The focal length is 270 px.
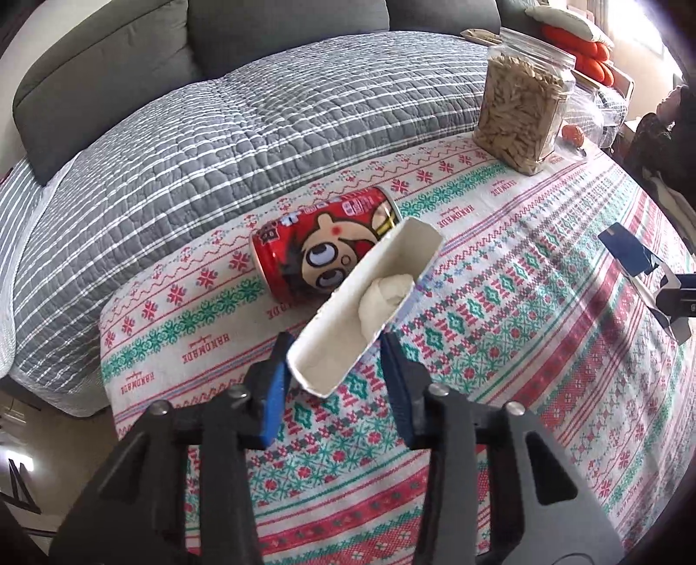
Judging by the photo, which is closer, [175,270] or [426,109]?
[175,270]

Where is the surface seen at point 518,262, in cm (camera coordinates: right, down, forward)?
(13.8, -0.8, 17.0)

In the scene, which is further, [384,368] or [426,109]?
[426,109]

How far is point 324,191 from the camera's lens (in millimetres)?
211

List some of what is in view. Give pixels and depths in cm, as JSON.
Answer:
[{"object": "red cartoon can", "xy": [326, 248], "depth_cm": 14.1}, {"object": "open small blue carton", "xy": [326, 351], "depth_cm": 12.3}, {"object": "grey striped quilted sofa", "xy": [218, 131], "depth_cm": 23.6}]

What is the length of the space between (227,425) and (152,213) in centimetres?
21.2

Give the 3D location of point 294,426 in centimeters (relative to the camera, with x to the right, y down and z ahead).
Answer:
(-2.4, 8.5, 13.1)

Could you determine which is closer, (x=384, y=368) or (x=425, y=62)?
(x=384, y=368)

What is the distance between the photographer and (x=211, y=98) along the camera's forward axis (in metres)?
0.35

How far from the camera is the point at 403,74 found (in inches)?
10.31

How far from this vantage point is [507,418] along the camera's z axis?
0.06 m

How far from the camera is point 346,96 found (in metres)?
0.24

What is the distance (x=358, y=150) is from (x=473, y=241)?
0.449 ft

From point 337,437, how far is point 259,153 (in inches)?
8.99

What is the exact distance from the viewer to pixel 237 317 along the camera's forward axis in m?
0.17

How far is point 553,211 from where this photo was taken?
0.19 m

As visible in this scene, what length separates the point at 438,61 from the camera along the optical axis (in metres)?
0.29

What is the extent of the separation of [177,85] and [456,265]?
2.261ft
